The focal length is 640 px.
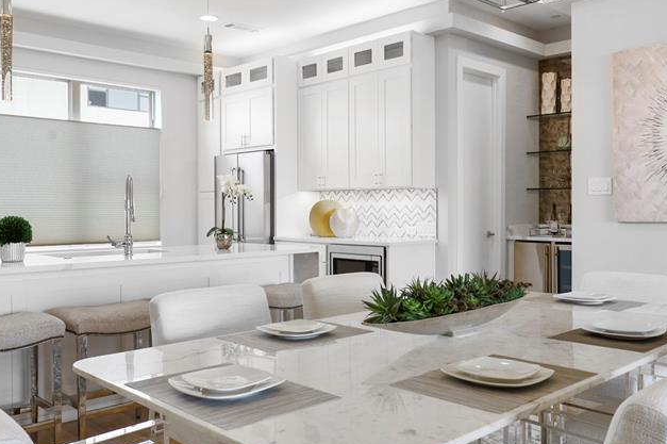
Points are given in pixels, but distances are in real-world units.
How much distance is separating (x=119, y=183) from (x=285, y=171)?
1.82 metres

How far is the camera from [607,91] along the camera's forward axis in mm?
4220

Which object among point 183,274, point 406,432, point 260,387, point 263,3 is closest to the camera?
point 406,432

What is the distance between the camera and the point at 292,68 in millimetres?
5978

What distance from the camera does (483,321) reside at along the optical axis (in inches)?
76.0

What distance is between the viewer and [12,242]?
9.97 ft

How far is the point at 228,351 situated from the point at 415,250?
342 centimetres

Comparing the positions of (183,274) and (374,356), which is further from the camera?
(183,274)

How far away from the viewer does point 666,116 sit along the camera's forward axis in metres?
3.87

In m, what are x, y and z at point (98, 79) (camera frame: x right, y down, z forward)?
(-2.32, -1.41, 6.25)

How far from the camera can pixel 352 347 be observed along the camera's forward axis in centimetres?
181

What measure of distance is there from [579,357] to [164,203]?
5734 millimetres

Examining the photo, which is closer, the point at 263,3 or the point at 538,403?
the point at 538,403

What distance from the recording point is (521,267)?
18.6 ft

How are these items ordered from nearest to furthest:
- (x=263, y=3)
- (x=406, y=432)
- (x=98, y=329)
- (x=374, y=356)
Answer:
(x=406, y=432), (x=374, y=356), (x=98, y=329), (x=263, y=3)

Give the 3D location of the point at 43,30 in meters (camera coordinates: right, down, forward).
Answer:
(-2.59, -1.71, 5.64)

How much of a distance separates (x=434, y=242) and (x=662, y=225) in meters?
1.71

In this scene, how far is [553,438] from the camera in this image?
248 cm

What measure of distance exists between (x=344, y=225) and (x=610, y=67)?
8.16 ft

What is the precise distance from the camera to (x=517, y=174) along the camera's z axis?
19.4ft

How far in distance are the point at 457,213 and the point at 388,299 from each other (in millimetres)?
3405

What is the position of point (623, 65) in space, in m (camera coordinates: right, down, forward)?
(1.85, -1.00, 4.08)
